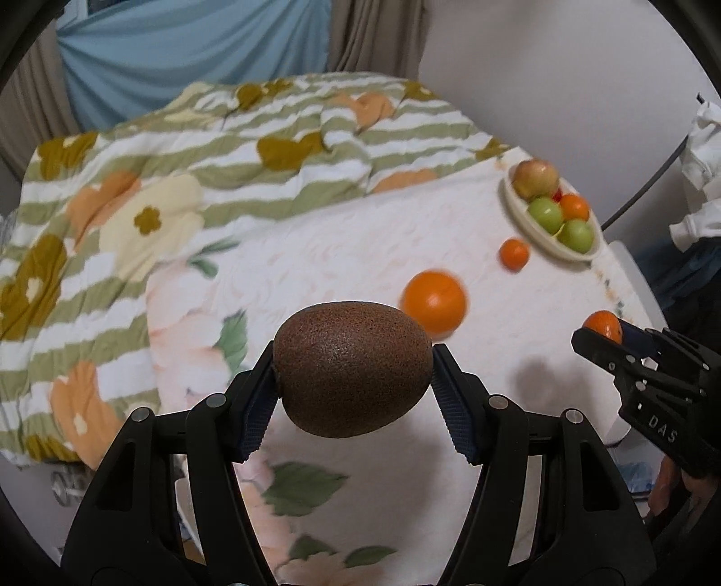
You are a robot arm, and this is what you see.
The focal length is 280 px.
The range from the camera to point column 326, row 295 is 25 centimeters.
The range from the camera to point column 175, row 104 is 73 centimeters.
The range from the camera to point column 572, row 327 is 26 centimeters.
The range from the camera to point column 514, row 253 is 28 centimeters.
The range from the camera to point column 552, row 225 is 29 centimeters.
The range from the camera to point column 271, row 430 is 19 centimeters.
